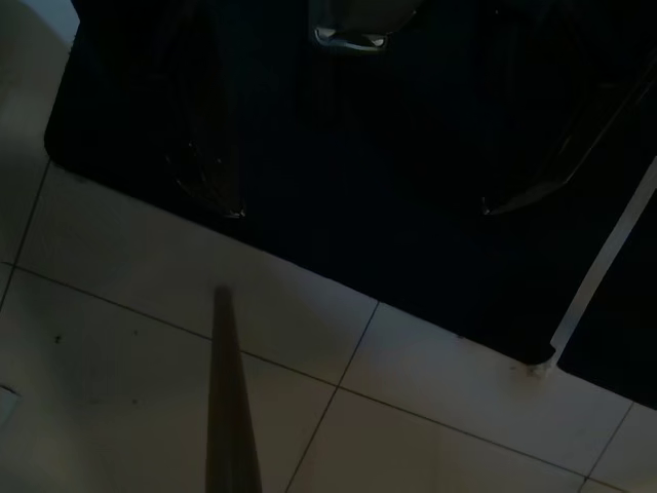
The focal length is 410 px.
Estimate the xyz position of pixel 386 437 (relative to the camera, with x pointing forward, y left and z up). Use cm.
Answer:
(77.4, -11.1, -34.8)

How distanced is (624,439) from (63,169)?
3.745 feet

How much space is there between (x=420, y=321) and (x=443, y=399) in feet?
0.543

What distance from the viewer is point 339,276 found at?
0.694 metres

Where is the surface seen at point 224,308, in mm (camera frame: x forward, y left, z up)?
(620, 159, -82)

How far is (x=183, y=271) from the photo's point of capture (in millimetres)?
673

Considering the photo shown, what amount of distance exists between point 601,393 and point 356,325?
50.6cm

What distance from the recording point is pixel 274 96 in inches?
24.52

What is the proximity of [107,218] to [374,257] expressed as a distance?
0.438 meters

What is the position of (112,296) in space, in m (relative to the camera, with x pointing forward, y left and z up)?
(0.676, 0.361, -0.070)

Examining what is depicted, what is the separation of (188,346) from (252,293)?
14.7 cm

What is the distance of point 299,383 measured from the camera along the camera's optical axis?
73.5 centimetres

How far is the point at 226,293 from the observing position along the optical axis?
0.684 metres

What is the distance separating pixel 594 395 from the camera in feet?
2.570

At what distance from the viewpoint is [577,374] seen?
76.8cm

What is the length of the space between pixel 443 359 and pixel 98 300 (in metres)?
0.611

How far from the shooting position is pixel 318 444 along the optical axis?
76.8 centimetres

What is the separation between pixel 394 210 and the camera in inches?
26.54
